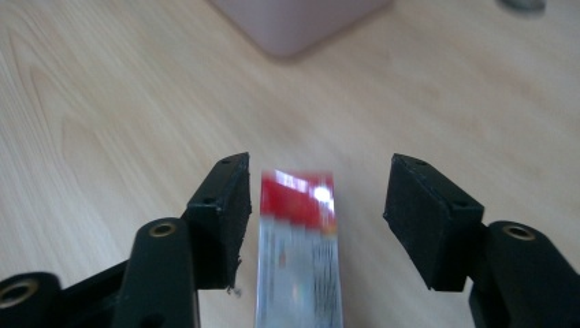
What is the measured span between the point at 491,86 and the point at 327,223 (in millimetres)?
189

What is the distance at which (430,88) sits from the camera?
0.230 m

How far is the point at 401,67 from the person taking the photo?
238 mm

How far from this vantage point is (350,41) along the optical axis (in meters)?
0.249

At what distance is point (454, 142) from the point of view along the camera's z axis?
0.208 m

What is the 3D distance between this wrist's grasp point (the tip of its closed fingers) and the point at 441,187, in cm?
4.6

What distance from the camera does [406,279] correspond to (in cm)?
16.4

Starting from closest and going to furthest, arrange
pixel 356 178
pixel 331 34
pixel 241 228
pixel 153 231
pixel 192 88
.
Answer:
pixel 153 231 → pixel 241 228 → pixel 356 178 → pixel 192 88 → pixel 331 34

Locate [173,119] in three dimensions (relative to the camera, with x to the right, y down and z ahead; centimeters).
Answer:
(-8.0, -3.1, 20.4)

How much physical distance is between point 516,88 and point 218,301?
0.879ft

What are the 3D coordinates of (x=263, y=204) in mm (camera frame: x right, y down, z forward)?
(-13, 20, 154)

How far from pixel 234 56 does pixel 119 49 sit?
90mm

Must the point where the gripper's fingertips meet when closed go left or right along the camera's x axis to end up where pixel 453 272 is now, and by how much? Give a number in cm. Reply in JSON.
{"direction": "right", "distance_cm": 3.3}

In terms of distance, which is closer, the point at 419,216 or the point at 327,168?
the point at 419,216

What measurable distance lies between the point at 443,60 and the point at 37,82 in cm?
31.3

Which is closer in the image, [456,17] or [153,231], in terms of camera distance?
[153,231]

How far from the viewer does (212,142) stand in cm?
19.8

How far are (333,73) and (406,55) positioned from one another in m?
0.067

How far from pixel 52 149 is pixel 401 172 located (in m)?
0.211

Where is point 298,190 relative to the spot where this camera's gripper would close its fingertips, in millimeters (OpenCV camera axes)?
(-4, 5, 44)

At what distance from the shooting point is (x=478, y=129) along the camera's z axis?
0.705ft

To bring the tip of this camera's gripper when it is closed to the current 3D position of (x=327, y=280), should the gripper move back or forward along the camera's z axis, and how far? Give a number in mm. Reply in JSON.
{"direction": "forward", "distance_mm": 25}

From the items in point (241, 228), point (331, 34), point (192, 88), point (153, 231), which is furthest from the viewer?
point (331, 34)

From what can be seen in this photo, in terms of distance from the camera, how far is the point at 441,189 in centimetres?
7.8

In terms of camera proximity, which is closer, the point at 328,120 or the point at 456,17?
the point at 328,120

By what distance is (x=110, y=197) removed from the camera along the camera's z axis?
17.7 centimetres

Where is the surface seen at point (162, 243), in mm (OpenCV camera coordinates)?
(-27, 17, 63)
